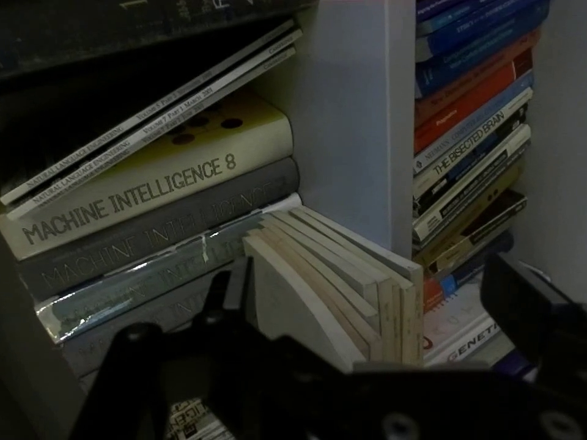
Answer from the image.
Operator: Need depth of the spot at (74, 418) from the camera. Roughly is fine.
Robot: It's 62 centimetres away.
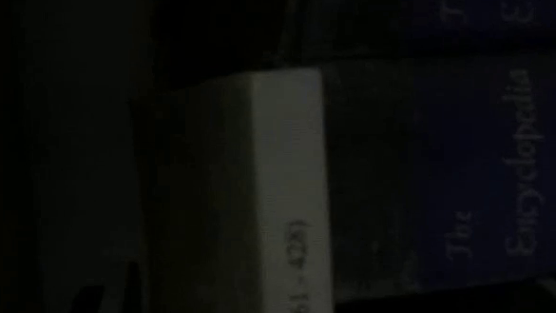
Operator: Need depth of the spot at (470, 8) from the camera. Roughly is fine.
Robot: It's 15 centimetres away.
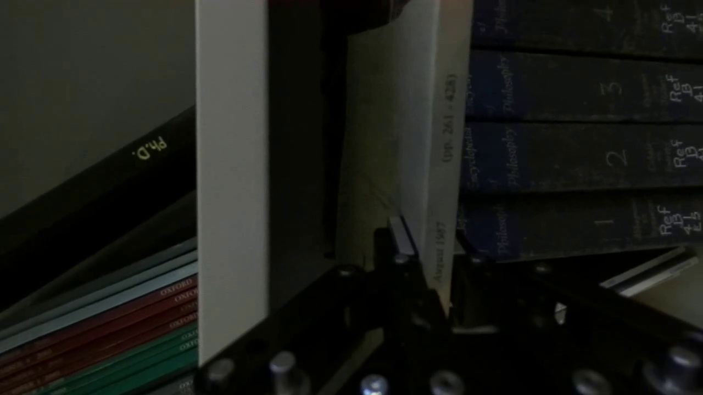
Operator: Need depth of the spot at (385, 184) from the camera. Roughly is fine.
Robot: It's 19 centimetres away.
